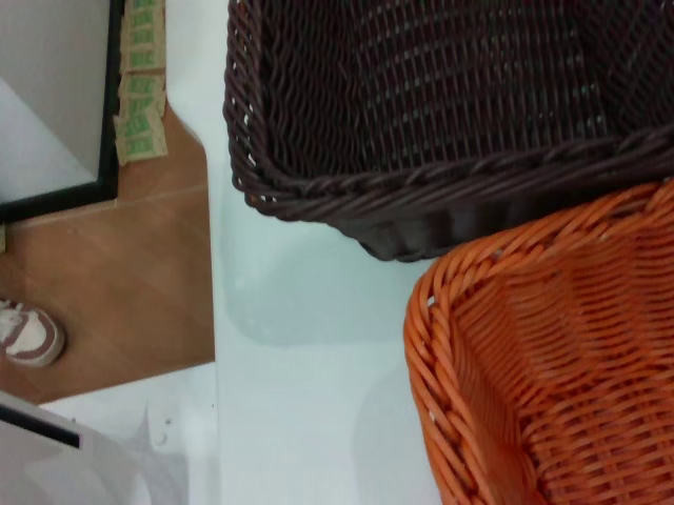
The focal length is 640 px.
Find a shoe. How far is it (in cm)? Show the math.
Pixel: (26, 335)
Endpoints: (33, 306), (33, 366)
Size in the image = 366 − 306 = 60 px
True size ≈ 11.3 cm
Depth = focal length × true size / size in the image = 640 × 11.3 / 60 = 120.5 cm
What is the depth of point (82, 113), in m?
1.345
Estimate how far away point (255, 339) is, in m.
0.349
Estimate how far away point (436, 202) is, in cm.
24.5
